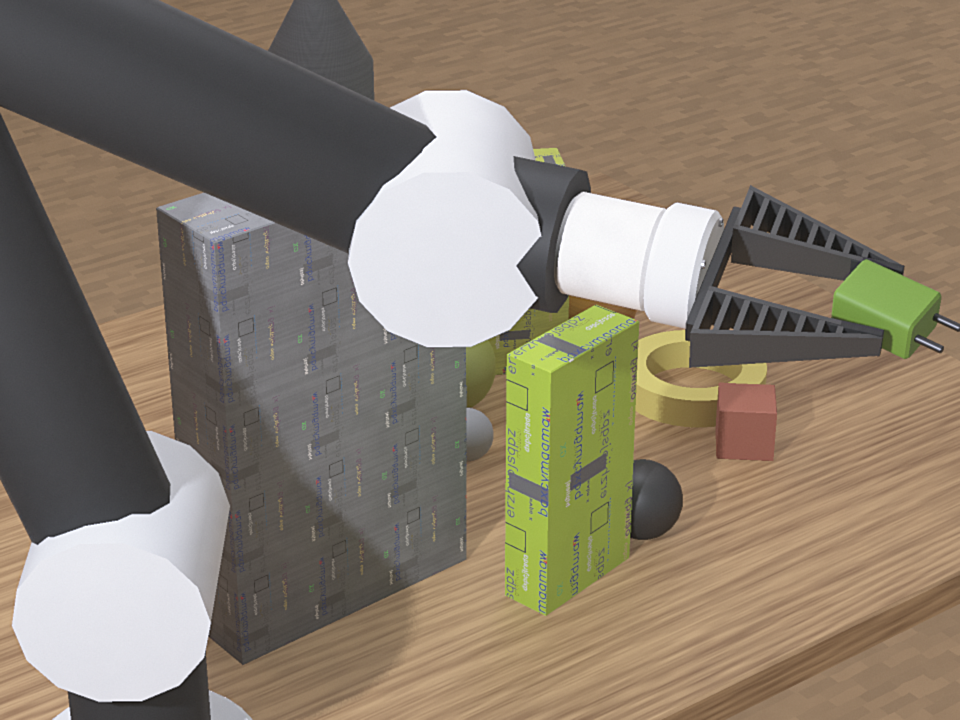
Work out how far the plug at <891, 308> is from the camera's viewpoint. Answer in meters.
1.07 m
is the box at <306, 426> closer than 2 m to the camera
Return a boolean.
true
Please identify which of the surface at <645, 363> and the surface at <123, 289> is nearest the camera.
the surface at <645, 363>
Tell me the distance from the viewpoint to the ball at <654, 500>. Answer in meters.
1.44 m
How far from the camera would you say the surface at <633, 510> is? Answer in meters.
1.44 m
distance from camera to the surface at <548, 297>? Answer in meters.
1.12 m
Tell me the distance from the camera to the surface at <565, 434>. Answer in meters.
1.34 m
